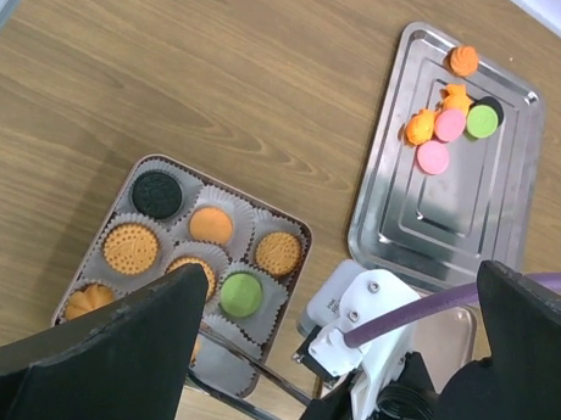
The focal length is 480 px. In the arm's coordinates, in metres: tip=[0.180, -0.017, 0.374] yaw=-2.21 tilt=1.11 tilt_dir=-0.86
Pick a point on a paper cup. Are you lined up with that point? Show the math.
Paper cup: at (237, 207)
Spot straight below the gripper: (199, 294)
Gap right in the image ≈ 0.032 m
Gap up in the image ≈ 0.088 m
Image right, in the arm's axes = (cos(yaw), sin(yaw)) = (cos(-2.21), sin(-2.21)) = (-0.597, -0.803)
Image up, in the arm's axes = (-sin(yaw), cos(yaw)) = (0.803, -0.597)
Move = gap right × image right + gap up × image up = 0.032 × (-0.597, -0.803) + 0.088 × (0.803, -0.597) = (0.052, -0.078) m
New position = tip + move = (0.180, -0.017) + (0.052, -0.078) = (0.232, -0.095) m
Distance to move = √(0.052² + (-0.078)²) = 0.094 m
Lined up (within 0.02 m)? 0.094 ≥ 0.02, so no
